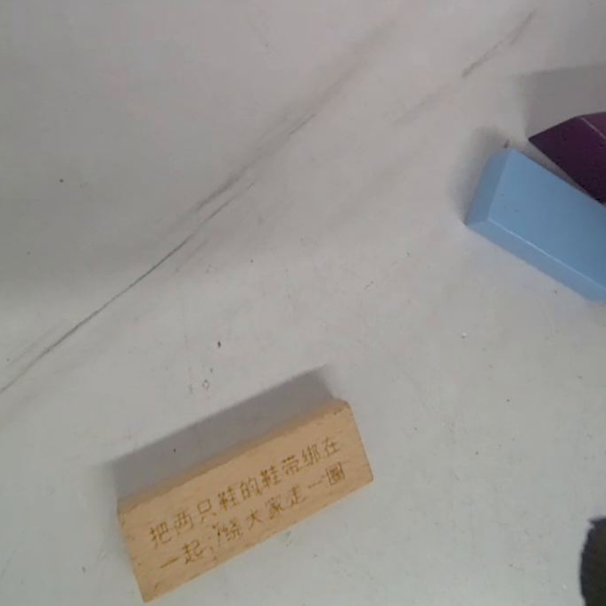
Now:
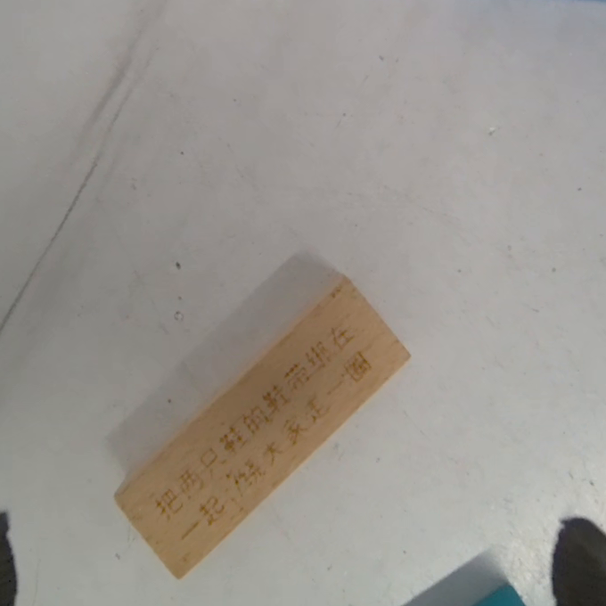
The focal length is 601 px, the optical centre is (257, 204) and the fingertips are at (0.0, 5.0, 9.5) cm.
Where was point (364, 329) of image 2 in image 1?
[349, 446]
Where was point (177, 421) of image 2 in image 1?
[177, 469]
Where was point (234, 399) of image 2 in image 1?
[236, 466]
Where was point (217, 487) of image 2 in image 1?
[203, 533]
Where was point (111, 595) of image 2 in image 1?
[65, 604]
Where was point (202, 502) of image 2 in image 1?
[187, 541]
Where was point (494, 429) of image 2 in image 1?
[404, 561]
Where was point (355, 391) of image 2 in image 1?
[328, 492]
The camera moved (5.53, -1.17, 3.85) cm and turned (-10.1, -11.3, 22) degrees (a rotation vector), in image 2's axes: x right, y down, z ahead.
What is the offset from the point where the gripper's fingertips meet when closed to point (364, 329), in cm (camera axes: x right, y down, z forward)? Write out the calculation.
In image 1: (349, 446)
Lens distortion: small
Corrected for the turn = (349, 446) rotated by (10.1, 11.3, -22) degrees = (533, 269)
Shift in x = 533 - 364 = 169 px
Pixels from centre = 533 - 257 = 276 px
Depth = (focal length × move right - pixels from centre × move ahead) / shift = (601 × 5.53 - 276 × 3.85) / 169 = (3323.53 - 1062.6) / 169 = 2260.93 / 169 = 13.4 cm
Right of the camera ≈ 2.4 cm
Down from the camera ≈ 2.6 cm
From the fingertips = (right, down, depth) - fingertips = (2.4, 2.6, 13.4) - (0.0, 5.0, 9.5) = (2.4, -2.4, 3.9) cm
Would closing now pinch that exact spot? no
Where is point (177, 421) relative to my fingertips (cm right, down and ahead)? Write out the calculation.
In image 1: (177, 469)
Lens distortion: small
Corrected for the turn = (177, 469) rotated by (10.1, 11.3, -22) degrees = (375, 342)
Shift in x = 375 - 177 = 198 px
Pixels from centre = 375 - 257 = 118 px
Depth = (focal length × move right - pixels from centre × move ahead) / shift = (601 × 5.53 - 118 × 3.85) / 198 = (3323.53 - 454.3) / 198 = 2869.23 / 198 = 14.5 cm
Right of the camera ≈ -1.9 cm
Down from the camera ≈ 4.9 cm
From the fingertips = (right, down, depth) - fingertips = (-1.9, 4.9, 14.5) - (0.0, 5.0, 9.5) = (-1.9, -0.1, 5.0) cm
Would closing now pinch that exact spot? no
